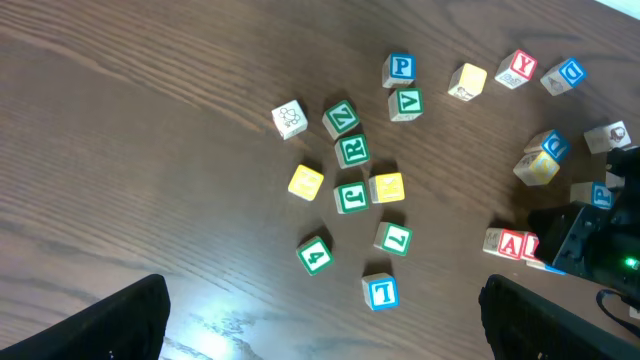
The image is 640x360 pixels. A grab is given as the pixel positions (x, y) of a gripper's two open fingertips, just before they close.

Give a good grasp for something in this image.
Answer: [[526, 188], [544, 129]]

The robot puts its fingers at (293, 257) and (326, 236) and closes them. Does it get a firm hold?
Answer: Yes

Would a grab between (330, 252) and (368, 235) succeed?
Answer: No

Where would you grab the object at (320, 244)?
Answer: [[294, 266], [332, 240]]

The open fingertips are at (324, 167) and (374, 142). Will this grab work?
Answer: Yes

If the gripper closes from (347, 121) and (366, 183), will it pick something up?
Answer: No

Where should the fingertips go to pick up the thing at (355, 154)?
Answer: [[328, 159], [371, 149]]

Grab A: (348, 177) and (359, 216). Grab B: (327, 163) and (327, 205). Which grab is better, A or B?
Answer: A

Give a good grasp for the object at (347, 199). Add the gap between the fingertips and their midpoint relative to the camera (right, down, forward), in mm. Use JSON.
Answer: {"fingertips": [[348, 177], [349, 219]], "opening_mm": 48, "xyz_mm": [31, 21, 376]}

